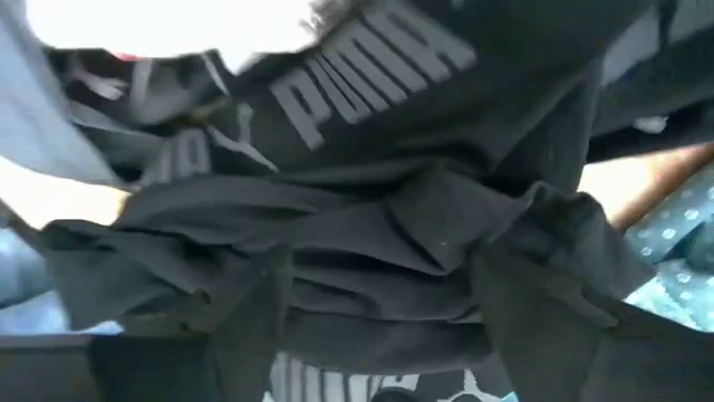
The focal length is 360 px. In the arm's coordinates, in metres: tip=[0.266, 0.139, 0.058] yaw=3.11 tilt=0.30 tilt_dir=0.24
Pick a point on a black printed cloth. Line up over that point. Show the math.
Black printed cloth: pixel (368, 212)
Spot straight below the gripper: (392, 259)
Error right in the picture ≈ -0.010 m
Error up in the picture ≈ 0.011 m
Picture right, in the arm's axes = (cos(yaw), sin(yaw)) = (cos(3.11), sin(3.11)) = (-1.000, 0.032)
Picture up, in the arm's axes = (-sin(yaw), cos(yaw)) = (-0.032, -1.000)
Move = error right × picture right + error up × picture up = -0.010 × (-1.000, 0.032) + 0.011 × (-0.032, -1.000) = (0.010, -0.011) m
Goal = tip + move = (0.266, 0.139) + (0.010, -0.011) = (0.276, 0.128) m
Length of the move = √(0.010² + (-0.011)²) = 0.015 m
Lined up to begin with (within 0.02 m)? 0.015 < 0.02, so yes
